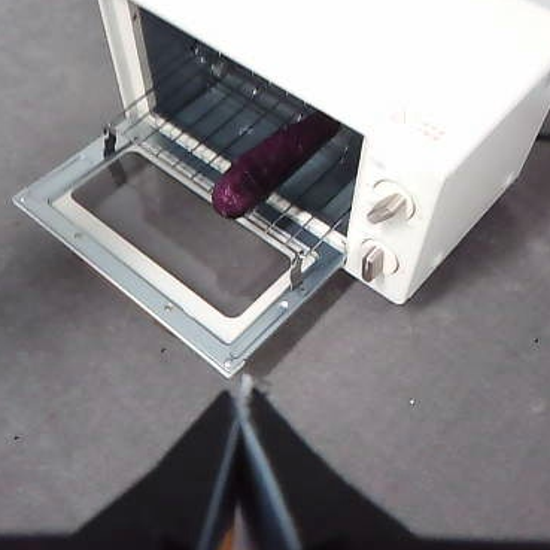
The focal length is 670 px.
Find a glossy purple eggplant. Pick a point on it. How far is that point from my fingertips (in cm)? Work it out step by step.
Where the fingertips would meet: at (242, 406), depth: about 13.4 cm
Glossy purple eggplant: at (269, 164), depth: about 58.0 cm
Forward = object depth - fingertip depth = 58.0 - 13.4 = 44.6 cm
Right of the fingertips: about 2.3 cm
Down from the fingertips: about -12.3 cm
Total distance = sqrt(forward^2 + right^2 + down^2) = sqrt(44.6^2 + 2.3^2 + (-12.3)^2) = 46.3 cm
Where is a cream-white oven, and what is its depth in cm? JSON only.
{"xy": [410, 26], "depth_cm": 53.4}
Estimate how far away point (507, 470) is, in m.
0.548
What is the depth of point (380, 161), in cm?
48.7
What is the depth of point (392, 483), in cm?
54.5
